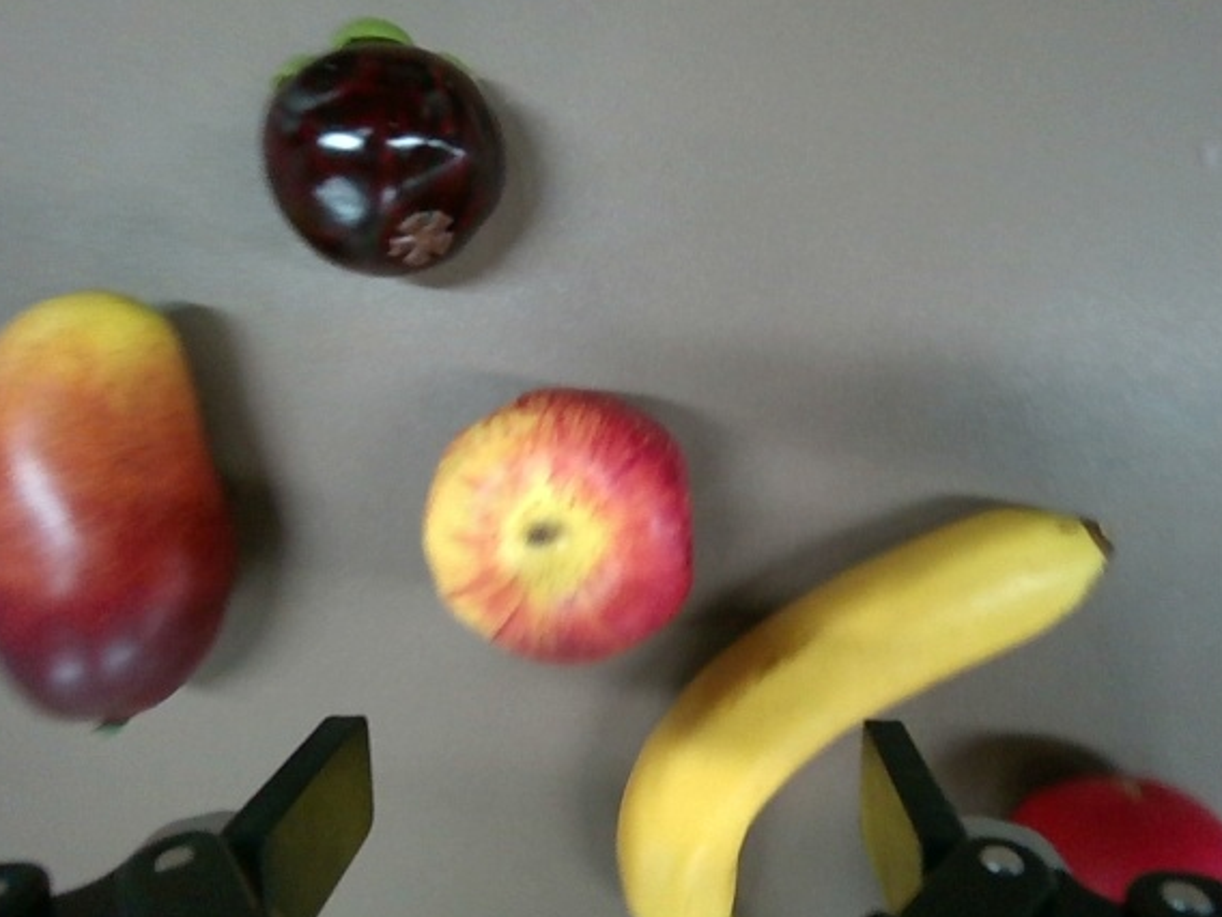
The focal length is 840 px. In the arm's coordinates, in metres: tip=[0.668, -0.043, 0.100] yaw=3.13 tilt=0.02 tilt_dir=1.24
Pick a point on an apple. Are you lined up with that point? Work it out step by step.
Apple: at (558, 526)
Spot straight below the gripper: (638, 608)
Offset right in the picture ~ -0.015 m
Offset up in the picture ~ 0.040 m
Picture right, in the arm's axes = (cos(yaw), sin(yaw)) = (cos(3.13), sin(3.13)) = (-1.000, 0.012)
Picture up, in the arm's axes = (-sin(yaw), cos(yaw)) = (-0.012, -1.000)
Move = offset right * picture right + offset up * picture up = -0.015 * (-1.000, 0.012) + 0.040 * (-0.012, -1.000) = (0.015, -0.040) m
Target = tip + move = (0.668, -0.043) + (0.015, -0.040) = (0.683, -0.083) m
Distance to move = sqrt(0.015**2 + (-0.040)**2) = 0.043 m
Lined up (within 0.02 m)? 0.043 >= 0.02, so no
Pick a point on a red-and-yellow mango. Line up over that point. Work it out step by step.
Red-and-yellow mango: at (100, 502)
Spot straight below the gripper: (638, 608)
Offset right in the picture ~ -0.137 m
Offset up in the picture ~ 0.045 m
Picture right, in the arm's axes = (cos(yaw), sin(yaw)) = (cos(3.13), sin(3.13)) = (-1.000, 0.012)
Picture up, in the arm's axes = (-sin(yaw), cos(yaw)) = (-0.012, -1.000)
Move = offset right * picture right + offset up * picture up = -0.137 * (-1.000, 0.012) + 0.045 * (-0.012, -1.000) = (0.136, -0.047) m
Target = tip + move = (0.668, -0.043) + (0.136, -0.047) = (0.804, -0.090) m
Distance to move = sqrt(0.136**2 + (-0.047)**2) = 0.144 m
Lined up before the move (within 0.02 m)? 0.144 >= 0.02, so no
